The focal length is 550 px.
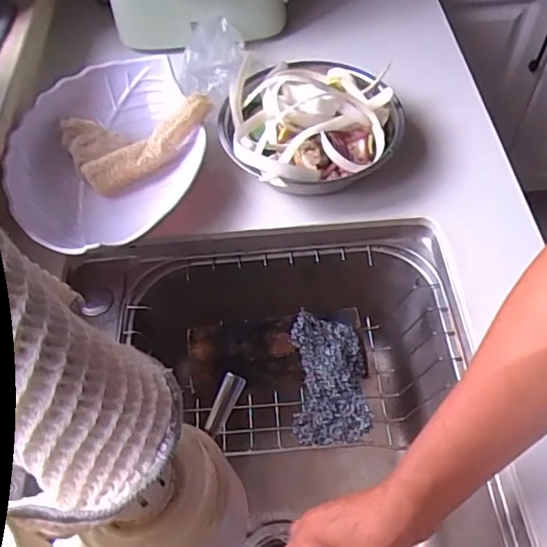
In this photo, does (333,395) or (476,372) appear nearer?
(476,372)

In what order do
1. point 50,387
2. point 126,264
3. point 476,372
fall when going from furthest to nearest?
point 126,264
point 476,372
point 50,387

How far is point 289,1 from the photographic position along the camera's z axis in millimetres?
827

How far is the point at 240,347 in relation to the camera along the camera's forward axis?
2.094 ft

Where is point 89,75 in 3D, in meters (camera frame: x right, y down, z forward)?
(-0.233, -0.252, 0.703)

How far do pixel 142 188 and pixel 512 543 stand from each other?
1.660 feet

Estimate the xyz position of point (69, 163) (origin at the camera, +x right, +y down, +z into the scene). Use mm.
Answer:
(-242, -131, 657)

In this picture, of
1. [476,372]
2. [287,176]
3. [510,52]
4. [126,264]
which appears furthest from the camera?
[510,52]

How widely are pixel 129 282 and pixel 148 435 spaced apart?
47.5cm

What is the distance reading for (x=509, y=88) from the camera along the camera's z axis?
1303 mm

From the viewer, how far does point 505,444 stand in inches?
14.50

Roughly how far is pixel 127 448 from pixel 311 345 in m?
0.462

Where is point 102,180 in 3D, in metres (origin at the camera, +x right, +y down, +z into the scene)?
(-0.189, -0.103, 0.612)

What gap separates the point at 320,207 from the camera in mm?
613

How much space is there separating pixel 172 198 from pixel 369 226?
0.230m

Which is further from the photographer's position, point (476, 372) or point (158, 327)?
point (158, 327)

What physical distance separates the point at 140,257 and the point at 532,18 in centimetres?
101.2

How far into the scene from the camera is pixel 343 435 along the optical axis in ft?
1.864

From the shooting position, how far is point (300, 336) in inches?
24.70

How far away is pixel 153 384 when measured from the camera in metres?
0.181

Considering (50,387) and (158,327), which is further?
(158,327)

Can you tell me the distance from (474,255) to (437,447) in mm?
265

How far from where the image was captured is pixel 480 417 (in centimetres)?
36.0
